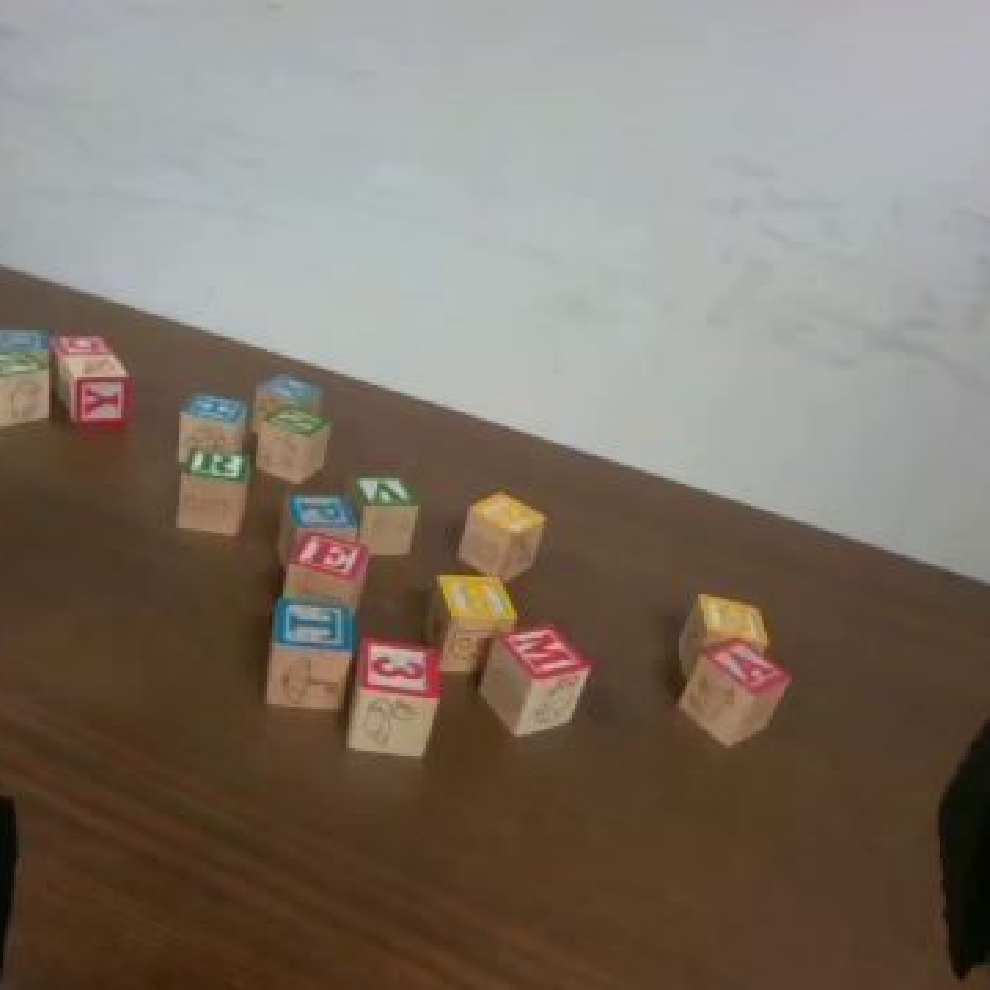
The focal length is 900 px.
If the photo were rotated 180 degrees, would the blue-faced cube at (213, 416) be to the right or left of the block at (397, 697)?
=> Right
In a depth visualization where nearer surfaces are drawn brighter, which would appear brighter, the block at (397, 697) or the blue-faced cube at (213, 416)?
=> The block
Suppose the blue-faced cube at (213, 416) gets flicked horizontally so it leaves the picture as soon as possible. Does it go left or right?
=> Left
Does the blue-faced cube at (213, 416) fail to be farther from the lens than the block at (397, 697)?
=> No
